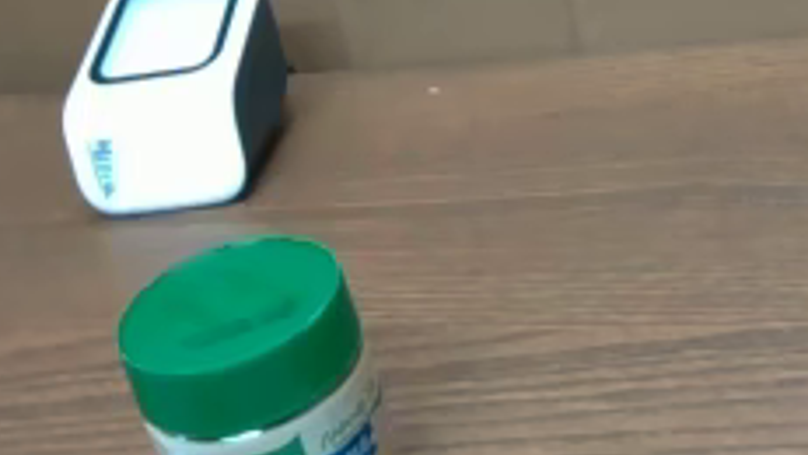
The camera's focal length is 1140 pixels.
How wide must the gripper open to fit around the green cap? (in cm) A rough figure will do. 6 centimetres.
Guess how far the green cap is from the lens. (in cm) A rough figure will do. 31 centimetres.
